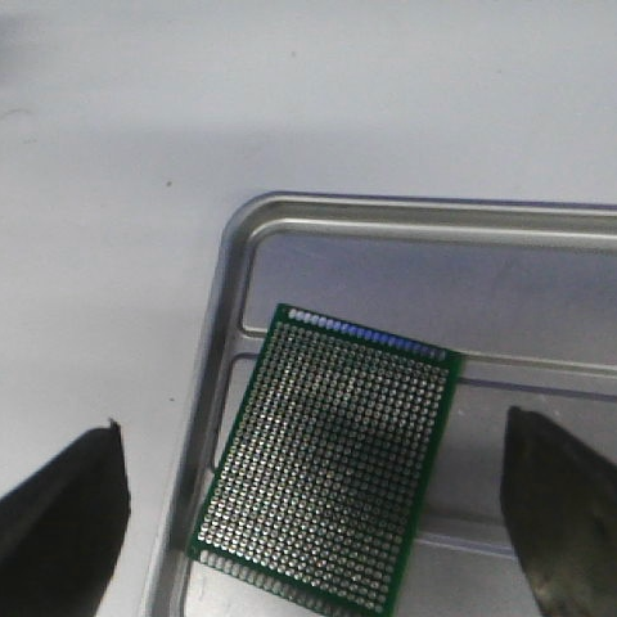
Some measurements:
[request] hmm, the metal tray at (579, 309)... left of my hand or right?
[reply] The metal tray? right.
[request] would 2 inches of forward travel leave the gripper short of the metal tray
[reply] Yep
